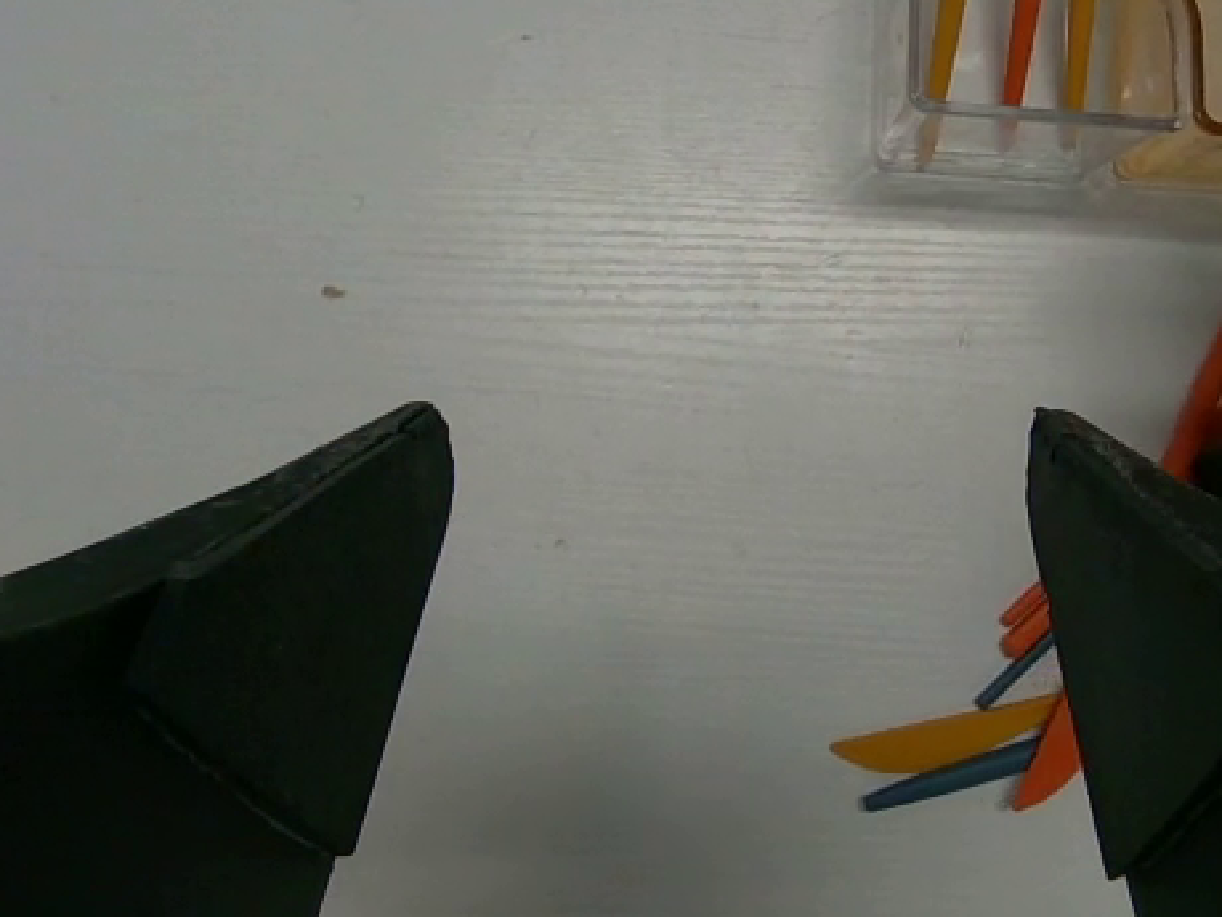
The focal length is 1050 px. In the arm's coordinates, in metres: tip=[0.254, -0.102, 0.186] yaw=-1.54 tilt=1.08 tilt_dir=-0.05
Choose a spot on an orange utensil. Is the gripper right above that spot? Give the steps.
Orange utensil: at (1053, 764)
Going straight down, the gripper lands at: (681, 475)
Error right in the picture ≈ 0.116 m
Error up in the picture ≈ -0.088 m
Picture right, in the arm's axes = (cos(yaw), sin(yaw)) = (cos(-1.54), sin(-1.54)) = (0.031, -1.000)
Picture up, in the arm's axes = (-sin(yaw), cos(yaw)) = (1.000, 0.031)
Move = error right × picture right + error up × picture up = 0.116 × (0.031, -1.000) + (-0.088) × (1.000, 0.031) = (-0.084, -0.119) m
New position = tip + move = (0.254, -0.102) + (-0.084, -0.119) = (0.170, -0.221) m
Distance to move = √((-0.084)² + (-0.119)²) = 0.146 m
Lined up (within 0.02 m)? 0.146 ≥ 0.02, so no
